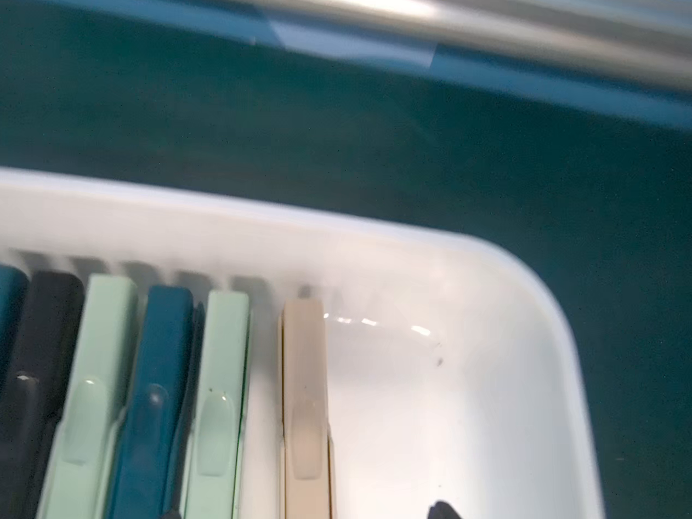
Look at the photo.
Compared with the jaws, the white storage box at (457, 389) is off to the right.
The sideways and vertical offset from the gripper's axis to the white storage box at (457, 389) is 3 inches to the right and 2 inches down.
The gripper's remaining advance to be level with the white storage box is 4 inches.
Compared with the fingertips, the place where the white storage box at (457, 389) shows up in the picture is higher.
